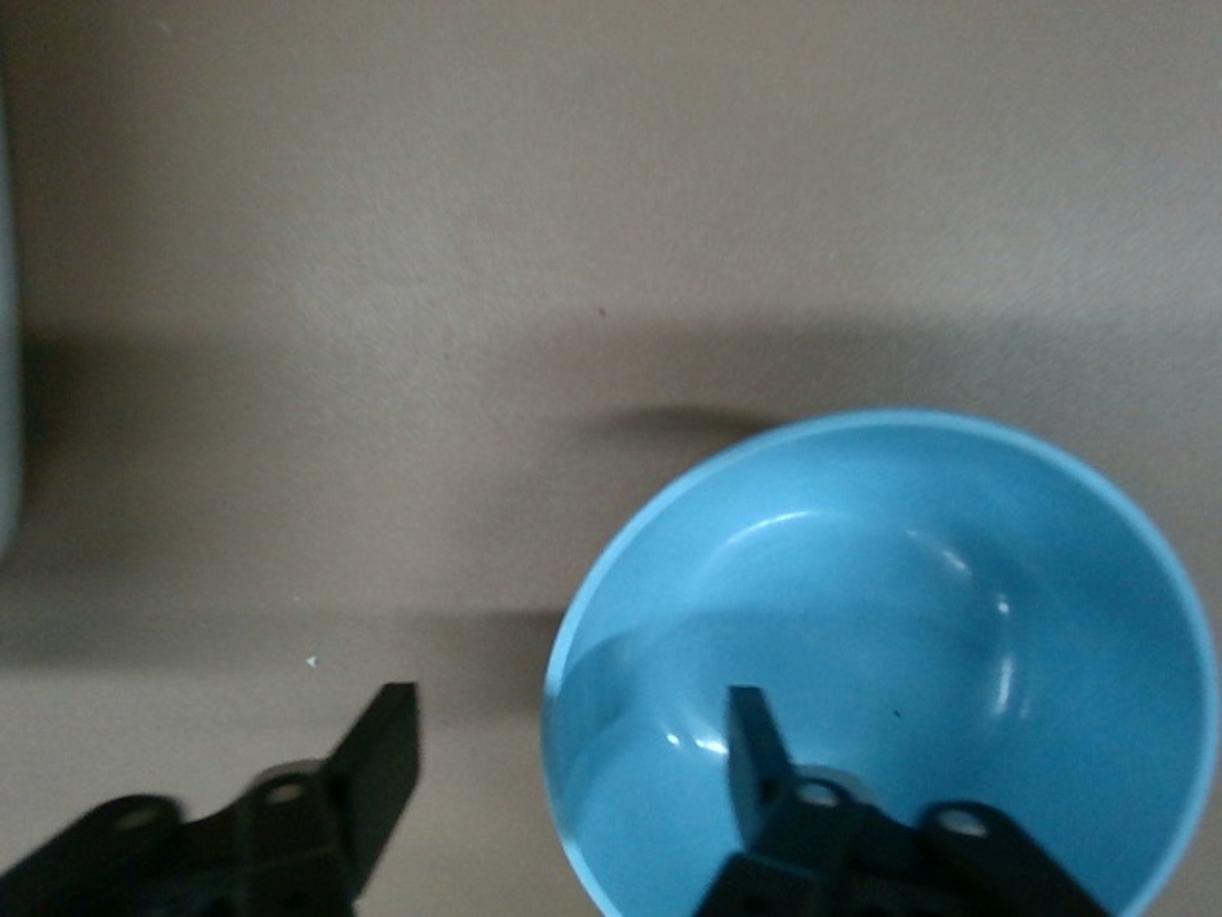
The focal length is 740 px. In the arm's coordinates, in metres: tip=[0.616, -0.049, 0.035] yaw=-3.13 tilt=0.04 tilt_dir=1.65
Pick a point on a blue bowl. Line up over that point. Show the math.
Blue bowl: at (961, 619)
Where the gripper would land: (570, 746)
Gap right in the image: about 0.100 m
Gap up in the image: about 0.018 m
Image right, in the arm's axes = (cos(yaw), sin(yaw)) = (cos(-3.13), sin(-3.13)) = (-1.000, -0.012)
Image up, in the arm's axes = (-sin(yaw), cos(yaw)) = (0.012, -1.000)
Move = gap right * image right + gap up * image up = 0.100 * (-1.000, -0.012) + 0.018 * (0.012, -1.000) = (-0.100, -0.019) m
Target = tip + move = (0.616, -0.049) + (-0.100, -0.019) = (0.516, -0.068) m
Distance to move = sqrt((-0.100)^2 + (-0.019)^2) = 0.102 m
Already lined up (within 0.02 m)? 0.102 >= 0.02, so no
